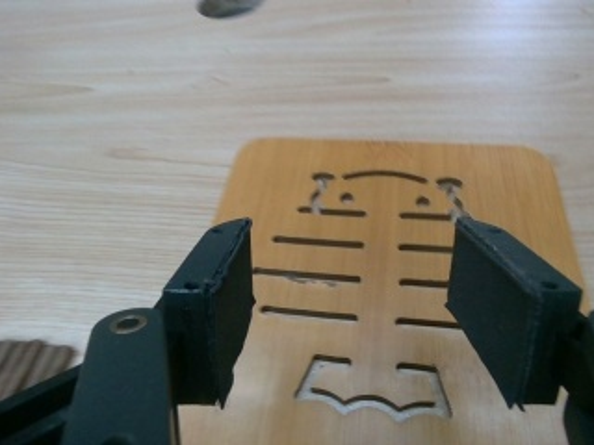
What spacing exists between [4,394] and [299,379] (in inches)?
3.81

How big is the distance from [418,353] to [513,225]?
65 mm

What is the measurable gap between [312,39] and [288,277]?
0.17 metres

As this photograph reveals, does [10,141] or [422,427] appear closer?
[422,427]

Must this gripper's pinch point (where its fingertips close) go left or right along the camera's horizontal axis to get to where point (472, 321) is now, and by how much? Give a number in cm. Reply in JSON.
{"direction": "right", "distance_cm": 2.4}

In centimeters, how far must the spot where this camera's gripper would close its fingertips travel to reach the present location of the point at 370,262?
4.3

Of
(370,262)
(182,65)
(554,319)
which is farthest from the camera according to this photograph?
(182,65)

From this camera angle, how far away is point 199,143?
0.677 feet

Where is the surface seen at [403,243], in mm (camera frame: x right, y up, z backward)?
(42, -8, -155)

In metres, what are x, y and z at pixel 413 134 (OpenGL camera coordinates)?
(0.056, 0.043, -0.192)

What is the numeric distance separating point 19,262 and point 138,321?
14.2cm

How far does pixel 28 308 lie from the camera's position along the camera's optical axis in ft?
0.53

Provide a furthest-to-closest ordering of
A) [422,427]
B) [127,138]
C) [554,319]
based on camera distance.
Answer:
[127,138] > [422,427] > [554,319]

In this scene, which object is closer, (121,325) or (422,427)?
(121,325)

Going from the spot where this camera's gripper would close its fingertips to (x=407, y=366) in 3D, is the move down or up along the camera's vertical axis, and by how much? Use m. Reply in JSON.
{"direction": "down", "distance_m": 0.040}

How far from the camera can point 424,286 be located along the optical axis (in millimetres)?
145

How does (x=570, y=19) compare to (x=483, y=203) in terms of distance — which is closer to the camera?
(x=483, y=203)

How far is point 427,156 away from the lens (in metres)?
0.18

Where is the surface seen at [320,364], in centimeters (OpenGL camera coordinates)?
(0.8, -4.7, -13.3)

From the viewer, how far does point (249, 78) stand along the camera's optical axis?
9.26 inches

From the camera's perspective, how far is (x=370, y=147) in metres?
0.19

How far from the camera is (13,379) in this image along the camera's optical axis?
0.14 metres

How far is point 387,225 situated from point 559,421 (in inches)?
3.33

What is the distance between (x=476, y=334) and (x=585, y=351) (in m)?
0.03

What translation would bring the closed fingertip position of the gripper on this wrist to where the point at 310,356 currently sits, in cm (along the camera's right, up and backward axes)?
(-1.0, -3.9, -2.3)

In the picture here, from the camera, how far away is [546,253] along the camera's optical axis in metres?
0.14

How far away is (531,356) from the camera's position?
0.07 m
